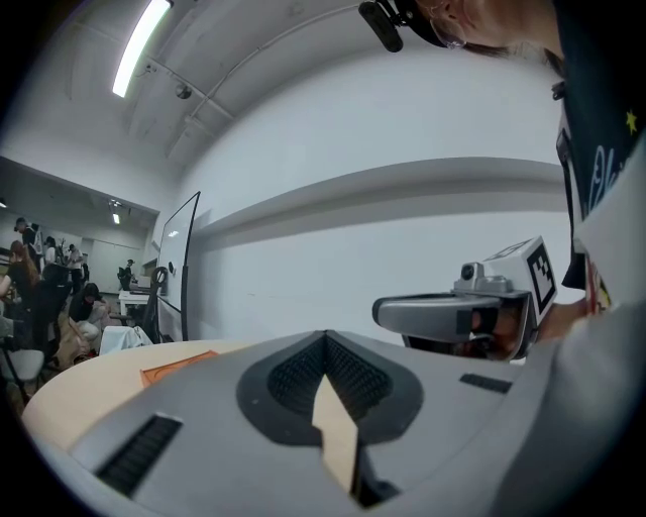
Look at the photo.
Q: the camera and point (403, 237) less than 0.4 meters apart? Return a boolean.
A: false
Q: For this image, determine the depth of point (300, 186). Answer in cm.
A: I'd estimate 65.1 centimeters.
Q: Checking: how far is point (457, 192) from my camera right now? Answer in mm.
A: About 494 millimeters.
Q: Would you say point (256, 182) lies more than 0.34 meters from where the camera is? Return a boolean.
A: true
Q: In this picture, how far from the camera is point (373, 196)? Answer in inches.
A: Roughly 25.9 inches from the viewpoint.
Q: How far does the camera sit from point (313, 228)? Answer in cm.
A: Approximately 77.4 centimeters.
